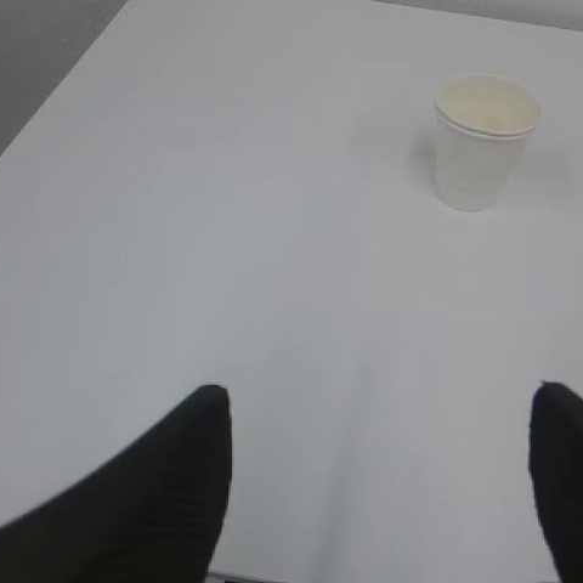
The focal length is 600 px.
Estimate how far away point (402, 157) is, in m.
0.524
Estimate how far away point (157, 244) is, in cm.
44.4
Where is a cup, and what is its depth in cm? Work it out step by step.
Pixel: (487, 114)
Endpoints: (442, 199), (502, 78)
Size in pixels = √((502 − 442)² + (199 − 78)²) = 135 px
Physical size ≈ 10.2 cm
Depth = focal length × physical size / size in pixels = 600 × 10.2 / 135 = 45.3 cm
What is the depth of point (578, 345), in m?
0.415
